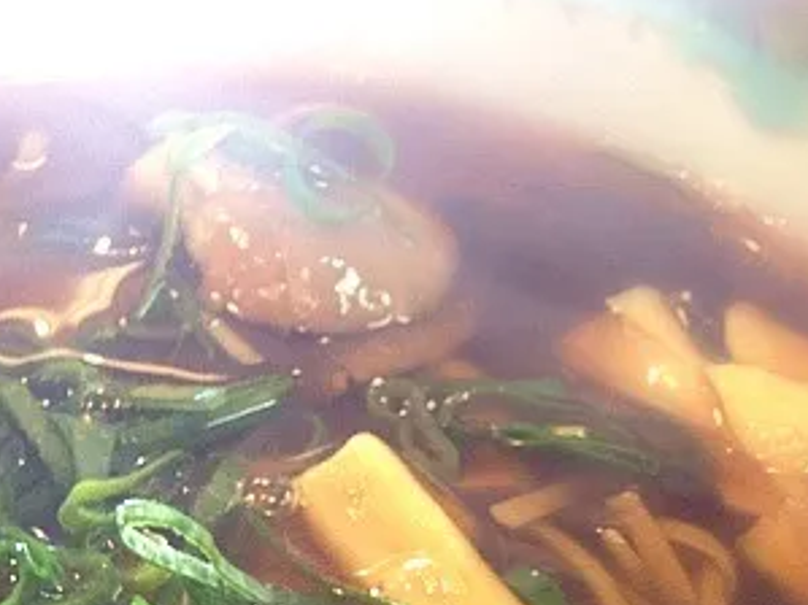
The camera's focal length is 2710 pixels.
[request] How far is the spot at (47, 328) away from the mushroom at (298, 241)? Round it.
[reply] 3 cm
[request] Between the spot at (517, 603) and the spot at (595, 217), which is further from where the shot was taken?
[reply] The spot at (595, 217)
[request] How far are the spot at (595, 217) and the spot at (390, 522) from each other? Round it.
[reply] 7 cm
[request] Please report the distance between the lens and the mushroom at (298, 241). Round it.
[reply] 29 cm
[request] Tell me the distance from the viewpoint to the spot at (47, 328). Round it.
[reply] 28 cm
[request] Depth estimate for the spot at (390, 522), please. Round it.
[reply] 25 cm
